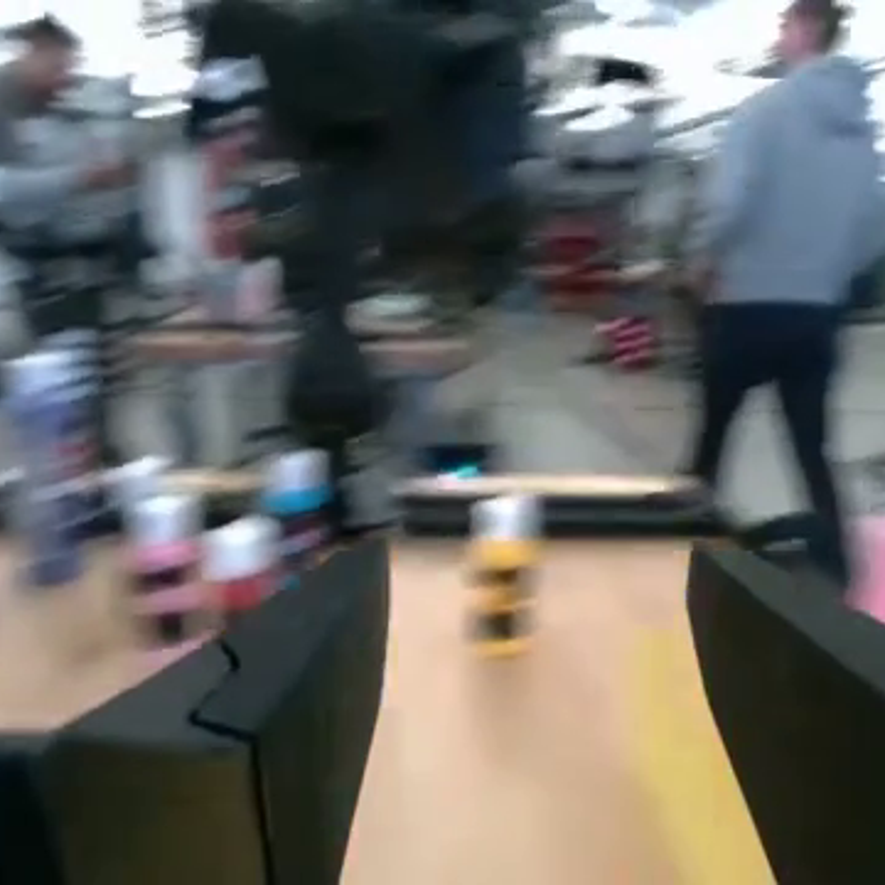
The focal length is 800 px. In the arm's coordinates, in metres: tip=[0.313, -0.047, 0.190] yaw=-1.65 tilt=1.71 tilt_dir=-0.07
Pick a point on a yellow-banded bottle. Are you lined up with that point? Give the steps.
Yellow-banded bottle: pixel (497, 571)
Where the gripper would land if lowered vertically: below the image
Offset right in the image ≈ 0.008 m
Offset up in the image ≈ 0.361 m
Image right, in the arm's axes = (cos(yaw), sin(yaw)) = (cos(-1.65), sin(-1.65)) = (-0.079, -0.997)
Image up, in the arm's axes = (-sin(yaw), cos(yaw)) = (0.997, -0.079)
Move = offset right × image right + offset up × image up = 0.008 × (-0.079, -0.997) + 0.361 × (0.997, -0.079) = (0.359, -0.036) m
Goal = tip + move = (0.313, -0.047) + (0.359, -0.036) = (0.672, -0.083) m
Distance to move = √(0.359² + (-0.036)²) = 0.361 m
Lined up (within 0.02 m)? 0.361 ≥ 0.02, so no
